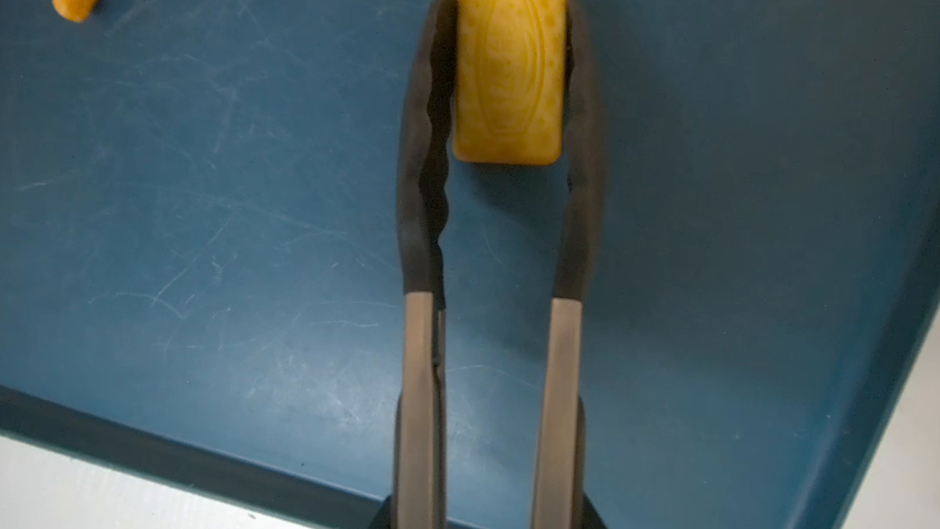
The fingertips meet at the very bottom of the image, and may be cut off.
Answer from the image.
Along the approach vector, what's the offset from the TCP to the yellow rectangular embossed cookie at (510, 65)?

Roughly 2.9in ahead of the tips.

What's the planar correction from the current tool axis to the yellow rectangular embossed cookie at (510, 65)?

Shift 0.4in to the right and 3.6in up.

